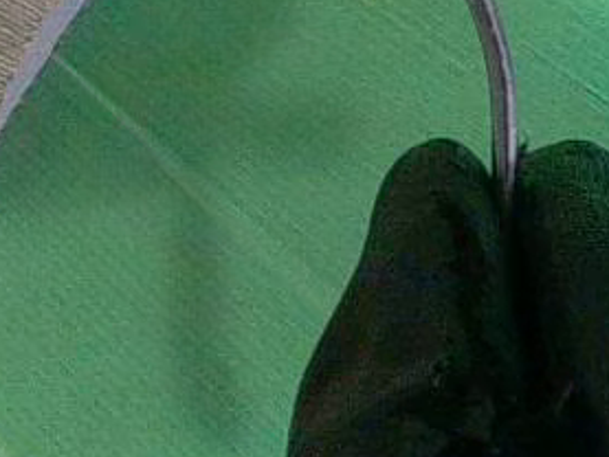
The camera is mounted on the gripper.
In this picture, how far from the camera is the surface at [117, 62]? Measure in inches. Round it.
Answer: 9
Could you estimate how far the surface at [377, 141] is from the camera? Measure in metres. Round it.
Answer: 0.21
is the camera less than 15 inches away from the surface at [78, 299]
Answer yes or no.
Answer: Yes
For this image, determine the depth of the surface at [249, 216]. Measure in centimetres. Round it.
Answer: 22
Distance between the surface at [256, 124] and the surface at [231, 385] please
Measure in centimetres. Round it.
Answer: 6
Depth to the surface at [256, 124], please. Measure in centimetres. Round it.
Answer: 22
